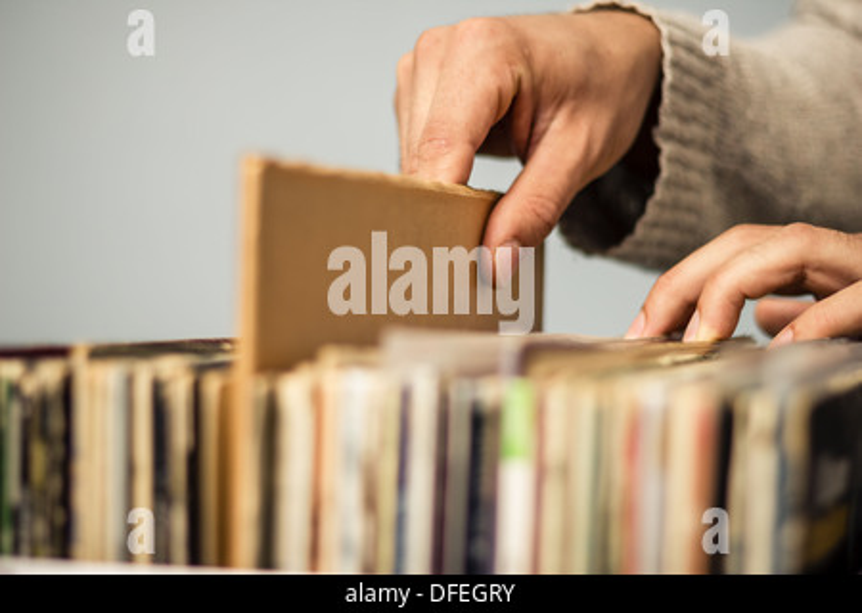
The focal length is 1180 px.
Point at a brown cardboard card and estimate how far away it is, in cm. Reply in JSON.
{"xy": [359, 276], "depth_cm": 53.3}
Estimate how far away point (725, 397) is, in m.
0.443
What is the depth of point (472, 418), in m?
0.464
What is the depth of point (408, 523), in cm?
47.1
